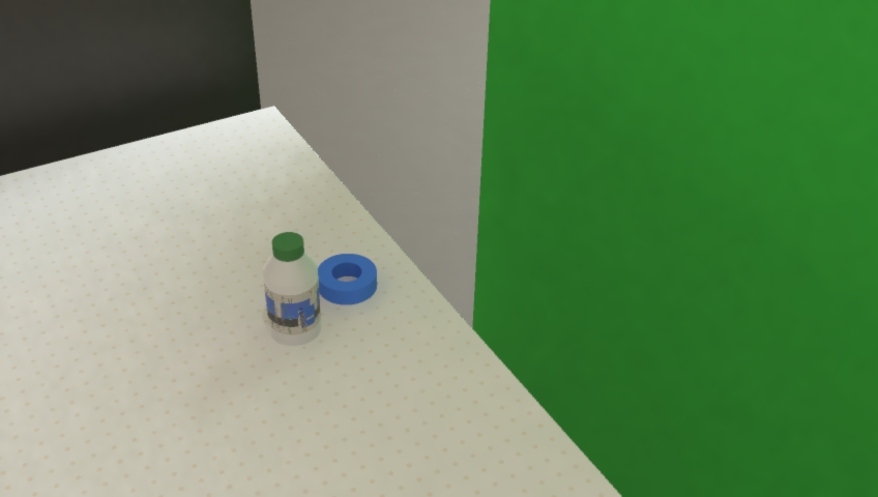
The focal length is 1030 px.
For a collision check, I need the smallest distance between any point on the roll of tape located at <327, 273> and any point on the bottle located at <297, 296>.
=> 2.6 cm.
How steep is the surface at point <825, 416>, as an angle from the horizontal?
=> 90°.
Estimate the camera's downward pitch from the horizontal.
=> 38°.
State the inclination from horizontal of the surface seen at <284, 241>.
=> 0°.
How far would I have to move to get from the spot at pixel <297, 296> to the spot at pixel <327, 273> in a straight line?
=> 10.2 cm.
